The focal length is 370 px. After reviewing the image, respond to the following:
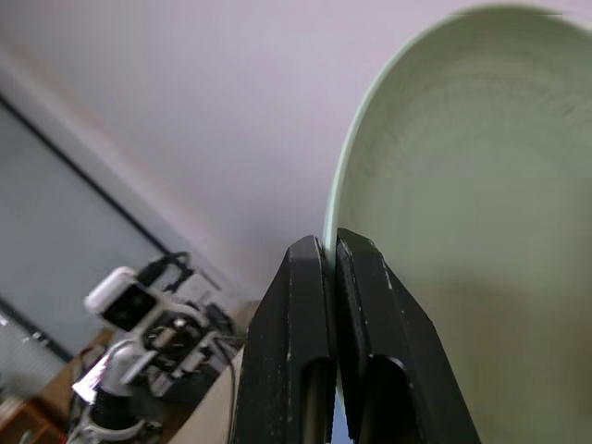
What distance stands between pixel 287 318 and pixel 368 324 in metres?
0.014

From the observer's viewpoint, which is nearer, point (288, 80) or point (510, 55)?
point (510, 55)

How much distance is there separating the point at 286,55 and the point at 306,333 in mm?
820

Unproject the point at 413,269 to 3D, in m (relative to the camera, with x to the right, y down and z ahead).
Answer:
(0.041, 0.016, 0.124)

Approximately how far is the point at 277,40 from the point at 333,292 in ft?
2.647

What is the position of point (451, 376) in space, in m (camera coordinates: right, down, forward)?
(0.027, 0.025, 0.060)

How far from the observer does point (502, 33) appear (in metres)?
0.133

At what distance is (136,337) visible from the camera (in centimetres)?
32.4

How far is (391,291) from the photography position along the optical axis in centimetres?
7.0

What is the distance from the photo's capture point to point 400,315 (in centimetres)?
6.6

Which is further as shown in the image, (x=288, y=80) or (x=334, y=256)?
(x=288, y=80)

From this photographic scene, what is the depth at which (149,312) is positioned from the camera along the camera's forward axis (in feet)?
1.076

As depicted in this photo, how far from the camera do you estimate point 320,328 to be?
0.204 feet

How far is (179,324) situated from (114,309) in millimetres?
57

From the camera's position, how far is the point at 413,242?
4.97 inches

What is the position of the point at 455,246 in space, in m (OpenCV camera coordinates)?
(0.059, 0.009, 0.132)

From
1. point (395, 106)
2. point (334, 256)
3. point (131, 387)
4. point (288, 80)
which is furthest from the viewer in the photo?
point (288, 80)

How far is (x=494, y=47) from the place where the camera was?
0.137 meters

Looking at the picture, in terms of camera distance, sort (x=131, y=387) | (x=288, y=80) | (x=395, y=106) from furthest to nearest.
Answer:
1. (x=288, y=80)
2. (x=131, y=387)
3. (x=395, y=106)

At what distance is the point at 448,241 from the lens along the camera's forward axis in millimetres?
131

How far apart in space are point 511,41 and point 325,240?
11.6 centimetres

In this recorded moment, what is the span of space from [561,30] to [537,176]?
5.6 cm

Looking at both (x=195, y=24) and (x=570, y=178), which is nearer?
(x=570, y=178)
